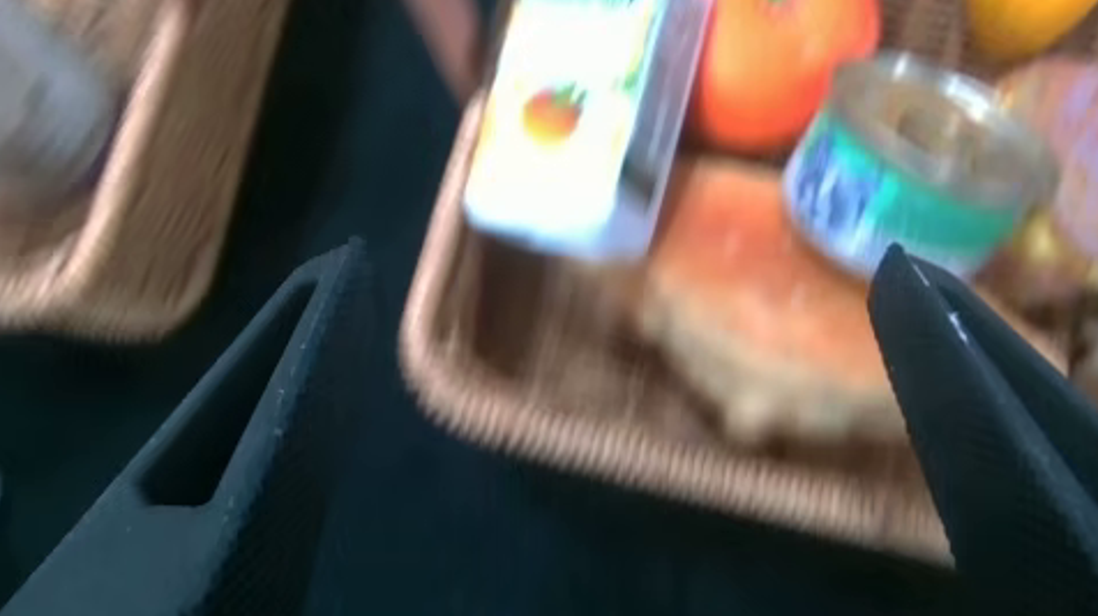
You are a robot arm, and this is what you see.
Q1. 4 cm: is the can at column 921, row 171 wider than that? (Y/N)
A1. Y

